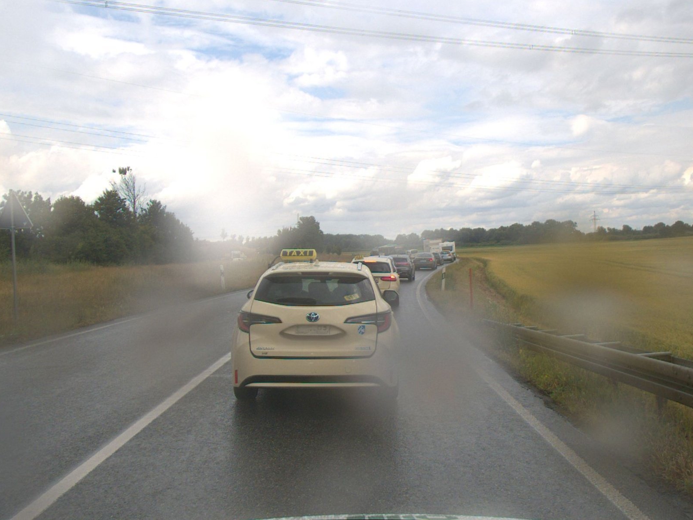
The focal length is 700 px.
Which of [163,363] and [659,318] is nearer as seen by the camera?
[163,363]

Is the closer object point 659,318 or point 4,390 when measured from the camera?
point 4,390

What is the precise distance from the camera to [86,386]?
8.35 meters

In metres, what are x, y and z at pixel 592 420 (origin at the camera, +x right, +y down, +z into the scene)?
(2.27, 1.41, 6.39)

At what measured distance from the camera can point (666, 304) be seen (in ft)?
85.7

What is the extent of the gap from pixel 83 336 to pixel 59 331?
116 centimetres

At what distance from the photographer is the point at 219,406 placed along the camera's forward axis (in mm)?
7019

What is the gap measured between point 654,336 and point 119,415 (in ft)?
43.1

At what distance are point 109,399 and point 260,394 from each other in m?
1.64

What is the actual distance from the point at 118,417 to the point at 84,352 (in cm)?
537

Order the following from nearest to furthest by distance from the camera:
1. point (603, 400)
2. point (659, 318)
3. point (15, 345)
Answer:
point (603, 400)
point (15, 345)
point (659, 318)

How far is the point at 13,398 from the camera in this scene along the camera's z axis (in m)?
7.78

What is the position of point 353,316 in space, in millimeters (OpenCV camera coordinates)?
(69, 510, 6567)

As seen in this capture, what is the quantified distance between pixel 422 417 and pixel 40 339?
9216mm

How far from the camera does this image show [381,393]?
7509mm

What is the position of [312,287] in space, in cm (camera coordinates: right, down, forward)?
(-35, 26, 712)

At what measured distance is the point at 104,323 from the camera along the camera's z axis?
53.2 ft

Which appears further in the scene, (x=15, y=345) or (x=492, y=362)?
(x=15, y=345)

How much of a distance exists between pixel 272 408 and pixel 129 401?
1.80 meters

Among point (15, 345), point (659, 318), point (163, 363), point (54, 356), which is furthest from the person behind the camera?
point (659, 318)

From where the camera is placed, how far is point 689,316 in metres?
21.3

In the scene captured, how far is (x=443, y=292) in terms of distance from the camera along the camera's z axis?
83.2 feet

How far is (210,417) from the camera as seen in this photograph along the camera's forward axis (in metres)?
6.66
